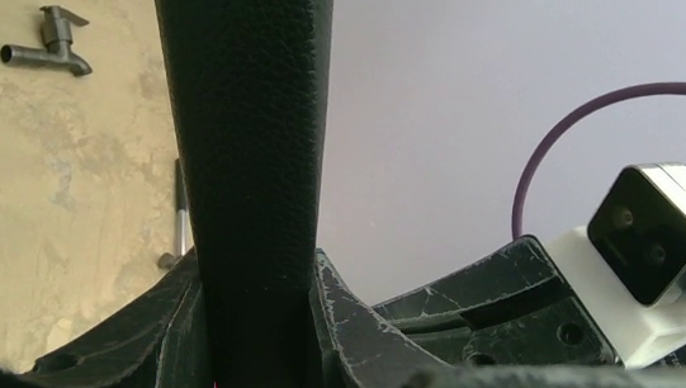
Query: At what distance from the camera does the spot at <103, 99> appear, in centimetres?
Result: 62.3
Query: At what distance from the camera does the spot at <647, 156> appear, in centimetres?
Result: 67.6
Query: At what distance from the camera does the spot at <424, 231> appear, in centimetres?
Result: 77.6
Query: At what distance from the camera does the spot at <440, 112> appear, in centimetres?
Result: 76.2
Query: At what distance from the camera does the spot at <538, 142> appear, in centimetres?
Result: 71.9
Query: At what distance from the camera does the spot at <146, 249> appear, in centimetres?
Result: 60.8
